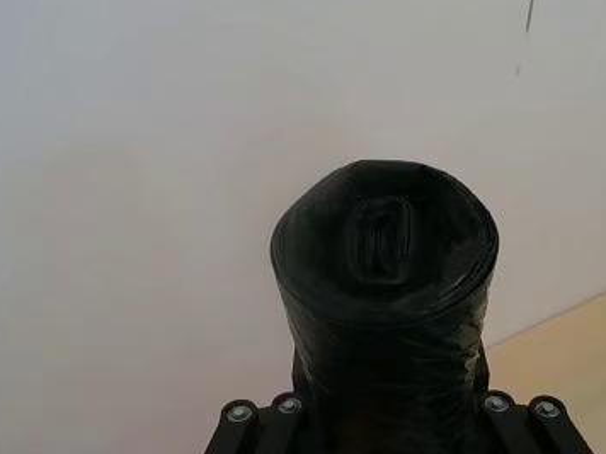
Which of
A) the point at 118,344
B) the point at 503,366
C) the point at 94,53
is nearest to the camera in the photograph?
the point at 94,53

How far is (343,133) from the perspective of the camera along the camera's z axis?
1.257 feet

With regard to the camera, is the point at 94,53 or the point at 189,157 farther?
the point at 189,157

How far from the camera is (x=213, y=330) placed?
0.359 m

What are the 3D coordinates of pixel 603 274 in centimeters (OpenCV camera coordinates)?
(27.2, 4.2, 58.3)

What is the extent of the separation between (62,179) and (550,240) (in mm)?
380

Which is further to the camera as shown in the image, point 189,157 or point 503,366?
point 503,366

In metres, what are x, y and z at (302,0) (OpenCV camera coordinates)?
(0.000, -0.112, 0.346)

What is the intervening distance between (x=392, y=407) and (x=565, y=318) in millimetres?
470

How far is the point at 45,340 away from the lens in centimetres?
30.9

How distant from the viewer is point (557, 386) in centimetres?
55.0

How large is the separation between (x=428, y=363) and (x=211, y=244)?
0.758 feet

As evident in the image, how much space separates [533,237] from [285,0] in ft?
0.927

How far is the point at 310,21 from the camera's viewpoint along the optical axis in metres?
0.352

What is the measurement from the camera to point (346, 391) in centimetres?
13.9

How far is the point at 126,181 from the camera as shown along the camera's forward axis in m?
0.316

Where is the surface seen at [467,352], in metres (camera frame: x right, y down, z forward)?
(0.034, 0.026, 0.135)

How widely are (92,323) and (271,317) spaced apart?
0.101 meters

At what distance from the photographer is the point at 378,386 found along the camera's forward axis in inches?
5.30

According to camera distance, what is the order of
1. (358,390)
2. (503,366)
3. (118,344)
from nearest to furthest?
(358,390), (118,344), (503,366)

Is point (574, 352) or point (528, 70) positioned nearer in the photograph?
point (528, 70)

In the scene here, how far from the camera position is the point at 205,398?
14.34 inches

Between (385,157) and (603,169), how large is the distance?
23.7 centimetres
